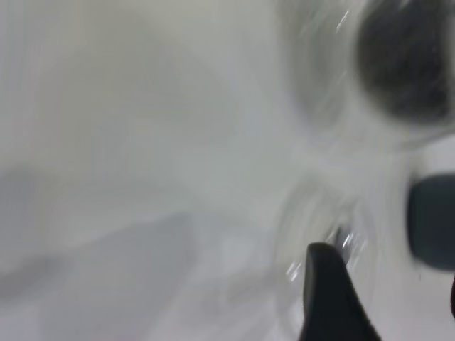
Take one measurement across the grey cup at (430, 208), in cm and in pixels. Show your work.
Physical size ≈ 8.6 cm
Edges: (430, 176), (430, 266)
Apparent size = 266 − 176 = 90 px
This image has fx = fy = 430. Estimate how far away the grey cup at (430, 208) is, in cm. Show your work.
Distance = focal length × physical size ÷ apparent size = 430 × 8.6 ÷ 90 = 41.1 cm
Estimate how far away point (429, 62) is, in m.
0.194
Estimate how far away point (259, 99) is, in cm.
20.4
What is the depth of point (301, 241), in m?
0.237
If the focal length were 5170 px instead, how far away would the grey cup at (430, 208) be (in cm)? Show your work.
Distance = focal length × physical size ÷ apparent size = 5170 × 8.6 ÷ 90 = 494.0 cm
